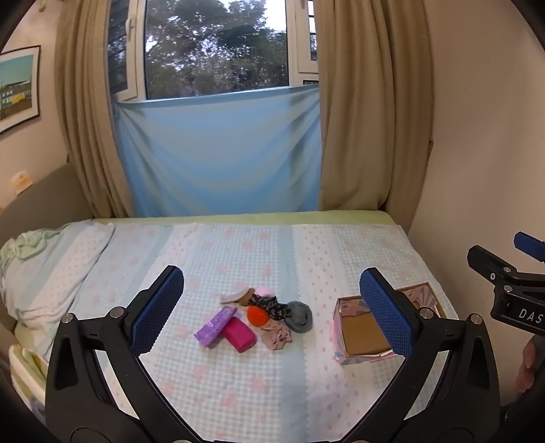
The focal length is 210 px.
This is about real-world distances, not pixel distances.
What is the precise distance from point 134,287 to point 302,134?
1.03m

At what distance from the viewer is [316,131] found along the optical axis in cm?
97.8

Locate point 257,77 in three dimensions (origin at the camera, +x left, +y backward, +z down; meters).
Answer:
(0.073, -0.896, -0.688)

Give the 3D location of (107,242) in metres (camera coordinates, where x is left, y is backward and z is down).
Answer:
(0.860, -0.840, 0.154)

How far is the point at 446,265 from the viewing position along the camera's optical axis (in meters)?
0.67

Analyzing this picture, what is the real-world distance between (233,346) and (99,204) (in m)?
1.07

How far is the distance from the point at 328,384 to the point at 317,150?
1.00 metres

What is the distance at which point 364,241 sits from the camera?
878mm

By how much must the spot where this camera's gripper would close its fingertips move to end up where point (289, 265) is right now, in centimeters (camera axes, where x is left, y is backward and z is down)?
(-6.9, -64.9, 16.2)

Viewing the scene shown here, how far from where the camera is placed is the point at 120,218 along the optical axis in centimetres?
108.0

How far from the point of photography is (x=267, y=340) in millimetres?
504

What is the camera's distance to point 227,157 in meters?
1.03

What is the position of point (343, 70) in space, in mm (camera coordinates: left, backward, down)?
(-304, -696, -607)

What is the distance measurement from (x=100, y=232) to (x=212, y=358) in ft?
3.09

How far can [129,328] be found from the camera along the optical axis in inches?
2.29

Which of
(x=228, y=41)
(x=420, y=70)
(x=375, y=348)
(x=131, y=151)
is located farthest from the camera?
(x=131, y=151)

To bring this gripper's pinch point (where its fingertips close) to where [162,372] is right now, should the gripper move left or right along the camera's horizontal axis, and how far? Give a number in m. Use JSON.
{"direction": "left", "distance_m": 0.303}

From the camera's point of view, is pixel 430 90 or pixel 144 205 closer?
pixel 430 90

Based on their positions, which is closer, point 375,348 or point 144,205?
point 375,348

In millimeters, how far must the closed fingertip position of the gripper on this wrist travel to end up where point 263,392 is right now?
481

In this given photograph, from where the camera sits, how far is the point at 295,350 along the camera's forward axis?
19.13 inches

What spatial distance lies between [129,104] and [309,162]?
3.477 ft

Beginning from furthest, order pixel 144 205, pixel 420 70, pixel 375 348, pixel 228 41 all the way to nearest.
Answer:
pixel 144 205, pixel 228 41, pixel 420 70, pixel 375 348

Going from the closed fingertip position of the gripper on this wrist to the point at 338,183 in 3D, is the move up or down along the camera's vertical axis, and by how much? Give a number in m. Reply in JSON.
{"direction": "up", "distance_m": 0.175}

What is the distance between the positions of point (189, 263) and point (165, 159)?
1.953ft

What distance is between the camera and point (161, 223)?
1042 millimetres
